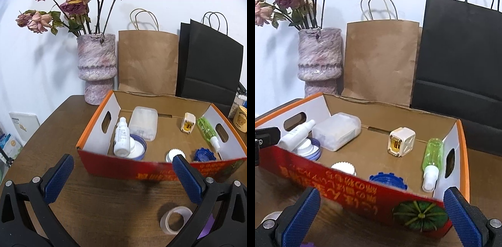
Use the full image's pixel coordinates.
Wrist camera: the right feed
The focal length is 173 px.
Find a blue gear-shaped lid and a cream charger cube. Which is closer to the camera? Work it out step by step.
Blue gear-shaped lid: at (386, 179), depth ≈ 23.1 cm
Cream charger cube: at (402, 142), depth ≈ 29.4 cm
Comparison: 23.1 < 29.4
Answer: blue gear-shaped lid
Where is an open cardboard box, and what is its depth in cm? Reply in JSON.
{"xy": [357, 197], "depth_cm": 17.8}
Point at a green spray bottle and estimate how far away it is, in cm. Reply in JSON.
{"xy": [431, 160], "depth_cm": 26.7}
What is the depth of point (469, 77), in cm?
30.6
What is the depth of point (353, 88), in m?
0.460
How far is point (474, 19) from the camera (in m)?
0.248
